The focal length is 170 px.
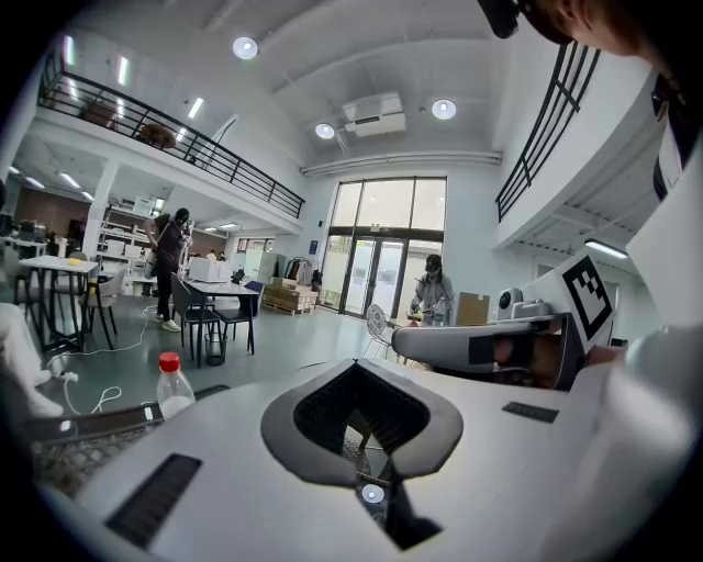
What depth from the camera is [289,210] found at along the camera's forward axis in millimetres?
5032

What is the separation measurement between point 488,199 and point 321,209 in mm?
4774

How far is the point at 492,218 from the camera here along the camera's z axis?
10.165ft

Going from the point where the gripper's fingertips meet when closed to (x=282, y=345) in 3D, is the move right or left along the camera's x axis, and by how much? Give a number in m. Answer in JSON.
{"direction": "left", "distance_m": 0.967}

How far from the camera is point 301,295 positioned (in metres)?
3.735

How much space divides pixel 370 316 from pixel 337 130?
4.862m

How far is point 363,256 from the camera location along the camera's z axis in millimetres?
4694

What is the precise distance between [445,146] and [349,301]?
5.043 metres

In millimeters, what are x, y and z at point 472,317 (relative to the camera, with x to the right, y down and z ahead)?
(2474, 806, 2943)

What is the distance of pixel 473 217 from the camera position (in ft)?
10.837

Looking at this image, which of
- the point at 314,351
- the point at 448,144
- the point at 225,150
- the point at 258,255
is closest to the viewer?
the point at 314,351

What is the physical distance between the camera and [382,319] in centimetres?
202.2

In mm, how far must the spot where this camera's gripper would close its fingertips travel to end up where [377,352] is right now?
2576

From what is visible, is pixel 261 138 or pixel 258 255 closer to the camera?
pixel 261 138

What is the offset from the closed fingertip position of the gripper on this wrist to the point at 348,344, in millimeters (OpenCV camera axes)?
(-75, 1024, 2510)

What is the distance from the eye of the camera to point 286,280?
12.967ft

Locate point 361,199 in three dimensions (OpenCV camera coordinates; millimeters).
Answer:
(286, -2501, 4899)

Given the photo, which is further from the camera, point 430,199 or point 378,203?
point 378,203

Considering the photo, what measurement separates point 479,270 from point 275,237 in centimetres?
646.7

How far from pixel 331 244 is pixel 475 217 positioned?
13.256ft

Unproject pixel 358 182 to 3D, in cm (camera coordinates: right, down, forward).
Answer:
(19.3, -318.5, 503.5)

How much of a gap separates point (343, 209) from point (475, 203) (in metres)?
3.783

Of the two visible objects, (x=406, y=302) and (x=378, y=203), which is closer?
(x=406, y=302)

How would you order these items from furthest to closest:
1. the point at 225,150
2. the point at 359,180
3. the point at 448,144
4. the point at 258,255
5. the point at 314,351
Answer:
the point at 258,255 → the point at 359,180 → the point at 448,144 → the point at 225,150 → the point at 314,351

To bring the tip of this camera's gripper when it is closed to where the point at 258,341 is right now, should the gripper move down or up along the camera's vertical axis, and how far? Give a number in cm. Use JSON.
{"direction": "down", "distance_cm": 80.3}

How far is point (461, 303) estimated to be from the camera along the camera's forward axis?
121.76 inches

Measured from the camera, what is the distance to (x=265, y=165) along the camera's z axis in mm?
3923
